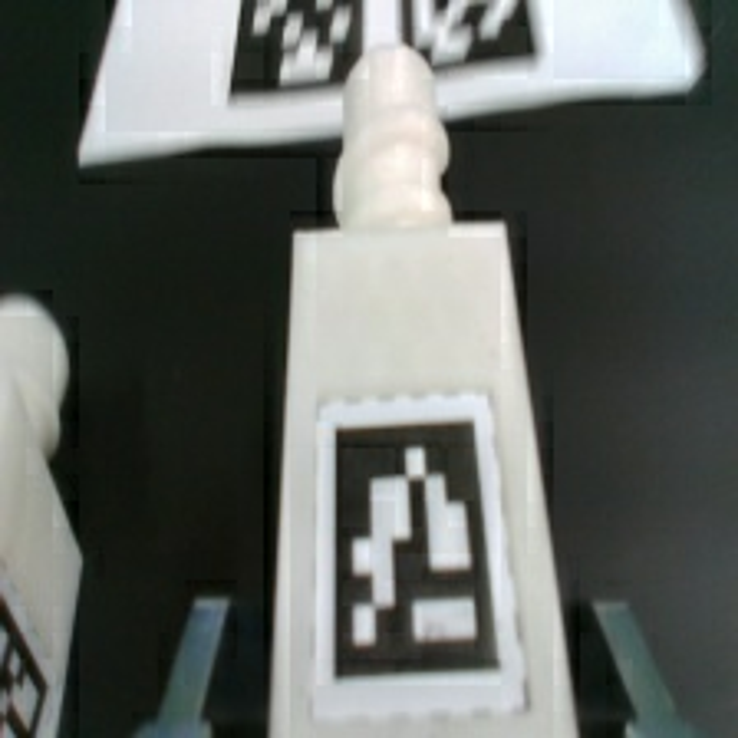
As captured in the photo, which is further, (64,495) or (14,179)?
(14,179)

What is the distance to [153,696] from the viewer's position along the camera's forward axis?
0.123 metres

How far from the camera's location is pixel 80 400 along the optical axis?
15.1 centimetres

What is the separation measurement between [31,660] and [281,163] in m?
0.107

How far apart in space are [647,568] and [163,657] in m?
0.116

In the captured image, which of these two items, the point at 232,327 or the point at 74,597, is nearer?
the point at 74,597

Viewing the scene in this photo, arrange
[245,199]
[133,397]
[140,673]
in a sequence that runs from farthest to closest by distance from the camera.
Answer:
1. [245,199]
2. [133,397]
3. [140,673]

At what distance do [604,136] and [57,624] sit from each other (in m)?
0.174

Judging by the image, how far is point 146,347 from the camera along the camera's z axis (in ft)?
0.511

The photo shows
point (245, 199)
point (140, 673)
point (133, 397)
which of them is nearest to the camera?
point (140, 673)

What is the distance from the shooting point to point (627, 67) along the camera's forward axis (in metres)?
0.177

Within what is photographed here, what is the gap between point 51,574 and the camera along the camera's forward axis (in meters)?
0.123

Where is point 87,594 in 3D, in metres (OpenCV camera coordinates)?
(-0.073, 0.033, 0.132)

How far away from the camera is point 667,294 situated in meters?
0.147

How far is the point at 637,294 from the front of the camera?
14.8 cm

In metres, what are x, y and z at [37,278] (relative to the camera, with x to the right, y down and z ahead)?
(-0.108, -0.015, 0.168)

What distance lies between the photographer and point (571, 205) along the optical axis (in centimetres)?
16.0

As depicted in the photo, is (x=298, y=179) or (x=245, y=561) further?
(x=298, y=179)

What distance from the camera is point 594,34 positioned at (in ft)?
0.600

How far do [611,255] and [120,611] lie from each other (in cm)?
14.5

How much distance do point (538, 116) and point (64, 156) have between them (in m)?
0.165

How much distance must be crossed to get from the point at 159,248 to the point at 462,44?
11.1cm

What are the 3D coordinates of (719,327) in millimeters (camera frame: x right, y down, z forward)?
(94, -5, 143)
